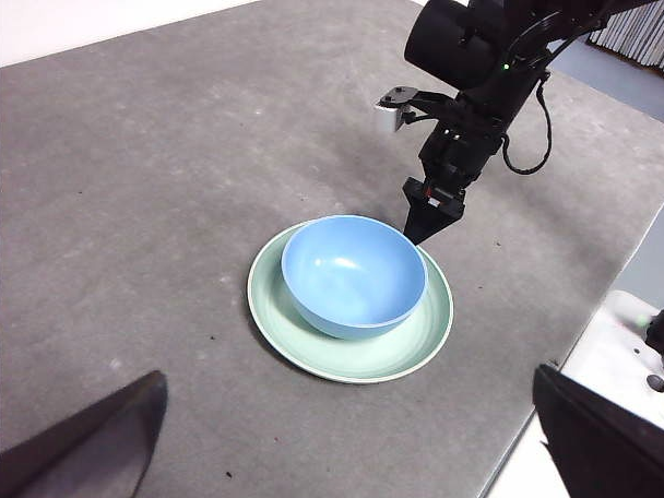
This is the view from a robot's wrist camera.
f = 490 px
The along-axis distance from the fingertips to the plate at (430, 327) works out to 13.1 inches.
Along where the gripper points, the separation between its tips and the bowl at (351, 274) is 14.9 inches.
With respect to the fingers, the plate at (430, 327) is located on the right.
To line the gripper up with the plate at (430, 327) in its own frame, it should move 3.0 inches right and 6.3 inches down.
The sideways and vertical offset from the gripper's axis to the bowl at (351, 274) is 0.1 inches left and 4.8 inches down.
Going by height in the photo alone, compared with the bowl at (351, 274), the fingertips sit lower.
